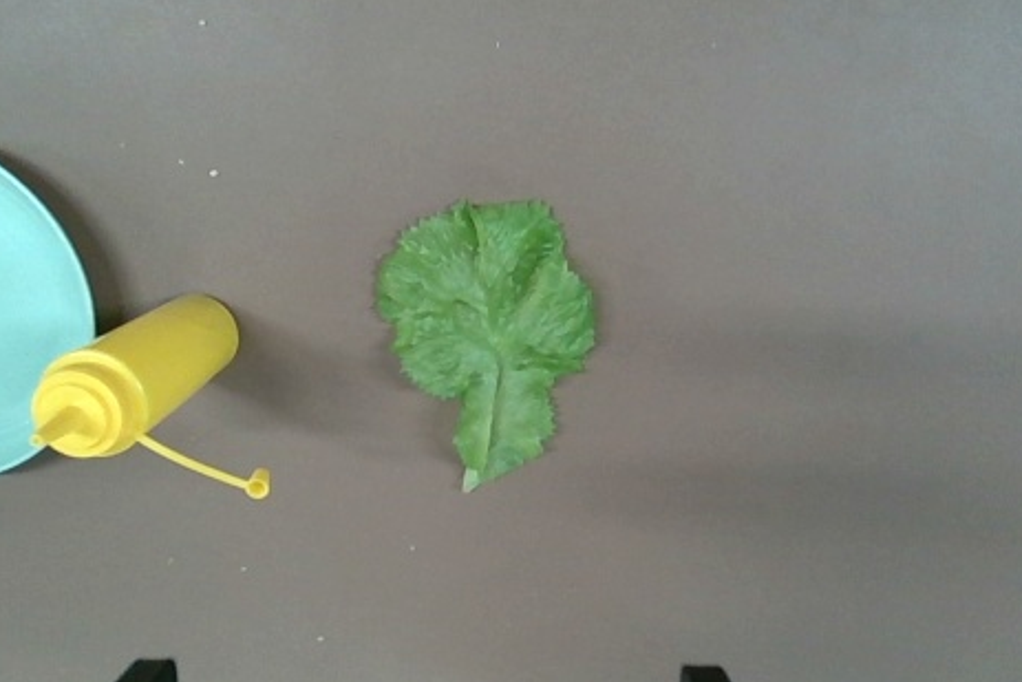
After swapping the positions of the crinkly green lettuce leaf at (480, 294) and the yellow squeeze bottle at (102, 393) in an editor, which side of the yellow squeeze bottle at (102, 393) is the crinkly green lettuce leaf at (480, 294) on, right or left?
[A] left [B] right
Answer: A
If one arm comes in from the left edge of the photo and another from the right, which arm is farther from the yellow squeeze bottle at (102, 393), left or right?
[A] right [B] left
Answer: A
